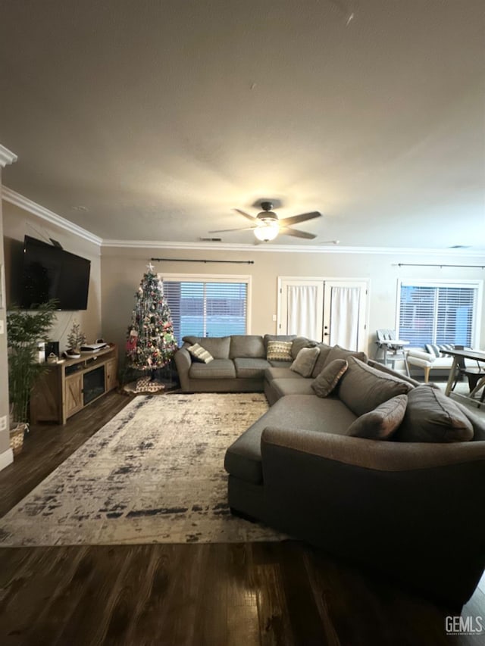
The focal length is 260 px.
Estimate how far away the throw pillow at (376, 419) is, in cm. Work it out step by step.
Endpoints: (347, 433), (407, 399)
Actual size ≈ 38.2 cm
Size in the image = sqrt((407 - 347)^2 + (433 - 399)^2) = 69 px
Distance from the camera = focal length * actual size / size in the image = 260 * 38.2 / 69 = 143.9 cm
